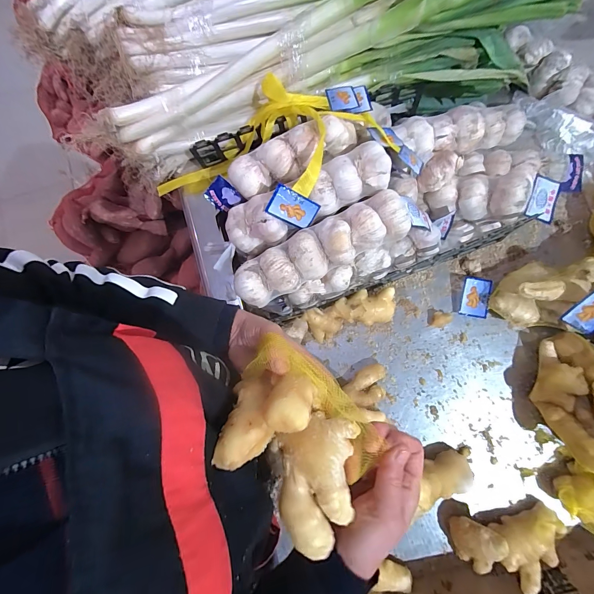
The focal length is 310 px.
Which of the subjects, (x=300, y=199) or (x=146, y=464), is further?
(x=300, y=199)

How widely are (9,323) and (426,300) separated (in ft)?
1.628

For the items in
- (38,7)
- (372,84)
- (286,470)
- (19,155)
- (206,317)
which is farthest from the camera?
(19,155)

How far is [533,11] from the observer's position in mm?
374

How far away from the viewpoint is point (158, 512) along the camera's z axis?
19.0cm

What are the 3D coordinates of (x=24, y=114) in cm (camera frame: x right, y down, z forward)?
(-128.7, -86.4, 148.4)

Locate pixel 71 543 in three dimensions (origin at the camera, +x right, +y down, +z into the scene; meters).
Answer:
(-0.110, 0.120, 0.158)

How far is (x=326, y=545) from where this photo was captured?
250 millimetres

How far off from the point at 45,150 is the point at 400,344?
1.831 meters

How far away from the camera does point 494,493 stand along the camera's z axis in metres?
0.446

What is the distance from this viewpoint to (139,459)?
0.636 ft

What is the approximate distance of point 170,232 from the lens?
1.031 metres

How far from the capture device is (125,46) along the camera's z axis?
0.479m

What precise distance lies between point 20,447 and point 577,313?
560mm

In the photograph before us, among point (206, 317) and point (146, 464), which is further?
point (206, 317)

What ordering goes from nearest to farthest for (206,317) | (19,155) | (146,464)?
(146,464), (206,317), (19,155)

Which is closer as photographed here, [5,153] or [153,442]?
[153,442]

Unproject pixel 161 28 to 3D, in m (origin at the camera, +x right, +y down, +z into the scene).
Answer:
(-0.206, -0.411, 0.473)

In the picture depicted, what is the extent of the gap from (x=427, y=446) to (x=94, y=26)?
32.72 inches

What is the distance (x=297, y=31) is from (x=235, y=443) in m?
0.510

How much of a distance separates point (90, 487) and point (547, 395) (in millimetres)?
523

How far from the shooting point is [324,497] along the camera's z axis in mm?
260

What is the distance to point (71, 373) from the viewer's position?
187 millimetres
